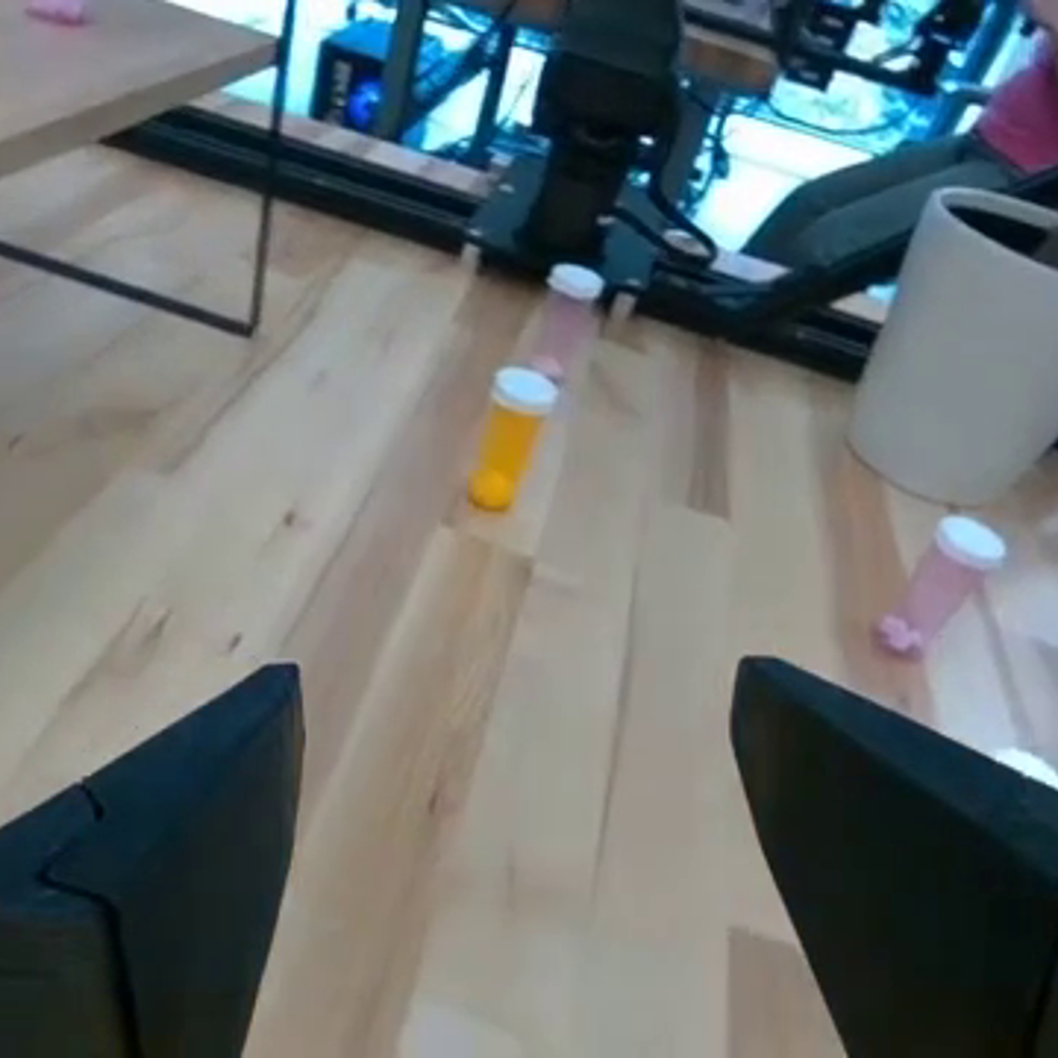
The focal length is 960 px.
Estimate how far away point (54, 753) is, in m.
0.29
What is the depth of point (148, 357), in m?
0.47
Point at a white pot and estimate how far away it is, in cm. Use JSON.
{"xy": [1012, 339], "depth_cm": 46.9}
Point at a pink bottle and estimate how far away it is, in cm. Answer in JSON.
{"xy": [965, 556], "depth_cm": 38.4}
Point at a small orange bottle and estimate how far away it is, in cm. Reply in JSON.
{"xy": [521, 386], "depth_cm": 40.1}
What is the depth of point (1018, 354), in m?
0.47
